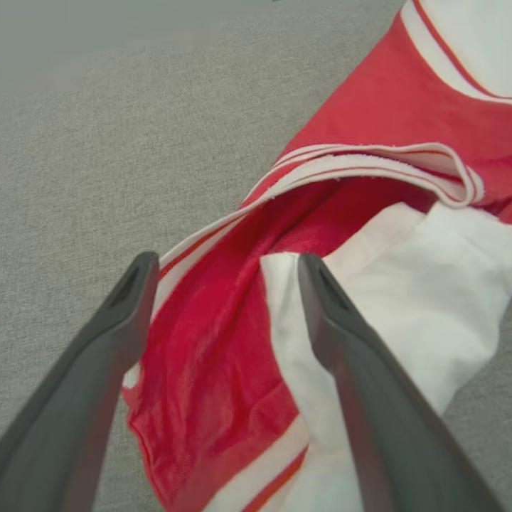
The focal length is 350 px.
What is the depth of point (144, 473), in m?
0.14
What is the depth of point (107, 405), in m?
0.07
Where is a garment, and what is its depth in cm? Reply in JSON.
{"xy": [488, 98], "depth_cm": 17.3}
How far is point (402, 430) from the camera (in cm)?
5.8
